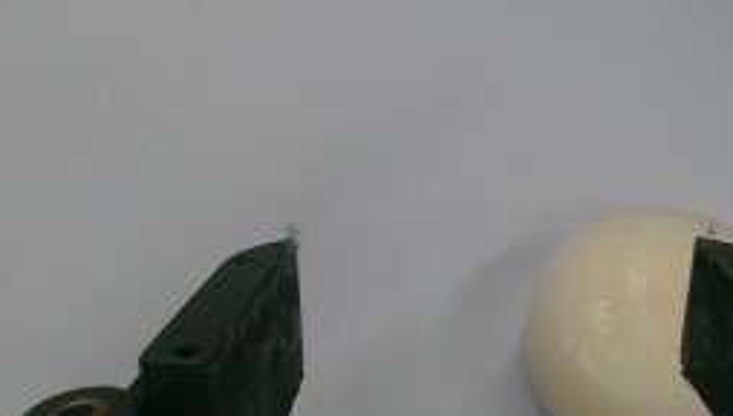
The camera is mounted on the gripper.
Input: Which object has the greater depth, the point at (359, 7) or the point at (515, 391)?
Output: the point at (359, 7)
Input: I'm checking: the point at (448, 154) further than 0.09 meters from the camera? Return a boolean.
Output: True
Input: depth check: the point at (304, 30) vs the point at (327, 148), which is farther
Output: The point at (304, 30) is more distant.
Input: Work out how far the point at (171, 93) is from the camera's viewpoint.
Output: Close to 0.254 meters.
Input: the camera and the point at (463, 197) more than 0.3 meters apart? Return a boolean.
Output: False
Input: What is the distance between the point at (327, 148) and the point at (171, 93), measured point to point?
Output: My estimate is 0.070 meters.
